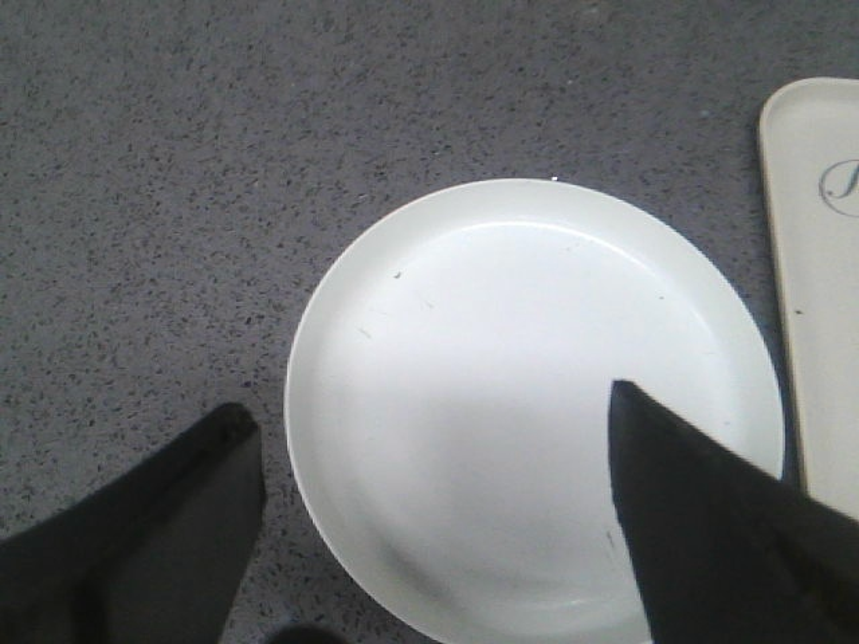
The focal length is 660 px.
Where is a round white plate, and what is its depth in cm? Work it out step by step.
Position in the image: (466, 338)
Edge pixels: (374, 596), (668, 228)
Span in pixels = sqrt((668 - 374)^2 + (596 - 228)^2) = 471 px
Actual span ≈ 18.5 cm
Depth = focal length * actual span / span in pixels = 660 * 18.5 / 471 = 25.9 cm
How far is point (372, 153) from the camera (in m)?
0.320
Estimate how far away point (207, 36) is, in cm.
35.5
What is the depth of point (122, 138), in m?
0.326
